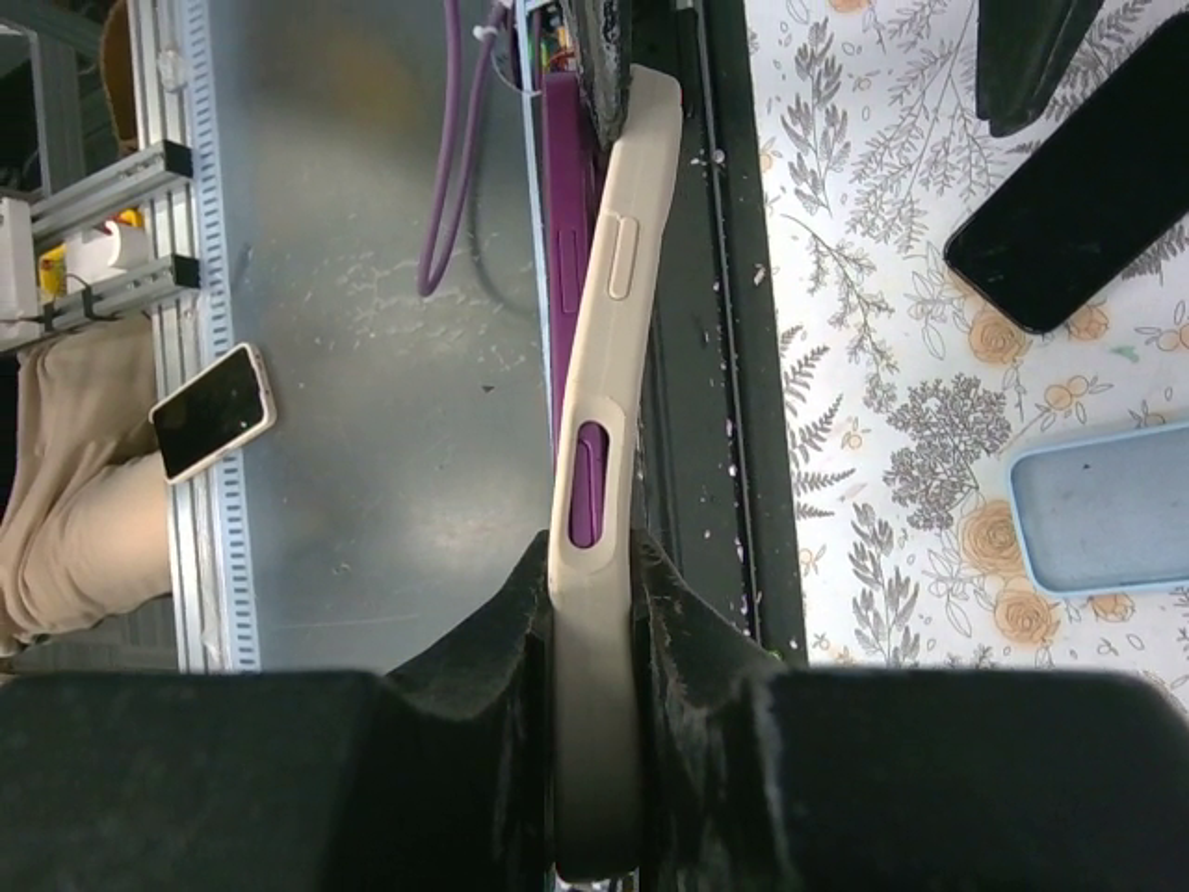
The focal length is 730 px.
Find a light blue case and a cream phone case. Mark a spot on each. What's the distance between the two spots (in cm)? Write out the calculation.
Light blue case: pixel (1100, 506), depth ≈ 35.7 cm
Cream phone case: pixel (597, 714), depth ≈ 9.5 cm
Difference across the image ≈ 24.8 cm
Depth difference = 35.7 - 9.5 = 26.2 cm
Total distance = sqrt(difference across the image^2 + depth difference^2) = sqrt(24.8^2 + 26.2^2) = 36.1 cm
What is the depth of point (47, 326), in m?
0.77
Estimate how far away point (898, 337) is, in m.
0.40
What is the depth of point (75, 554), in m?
0.81
